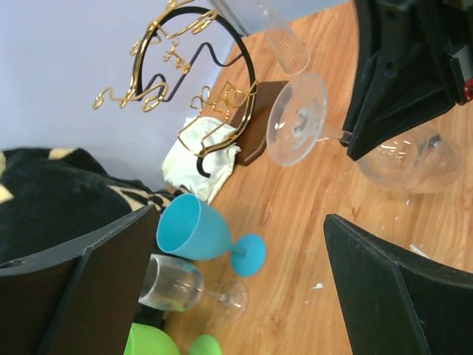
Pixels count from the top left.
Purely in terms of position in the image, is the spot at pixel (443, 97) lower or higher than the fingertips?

The spot at pixel (443, 97) is higher in the image.

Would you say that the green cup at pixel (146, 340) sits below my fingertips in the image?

Yes.

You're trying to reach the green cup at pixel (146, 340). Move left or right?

Going by the photo, left.

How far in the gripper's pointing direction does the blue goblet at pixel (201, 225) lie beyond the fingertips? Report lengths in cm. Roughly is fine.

That'd be 11cm.

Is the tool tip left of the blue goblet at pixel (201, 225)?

No

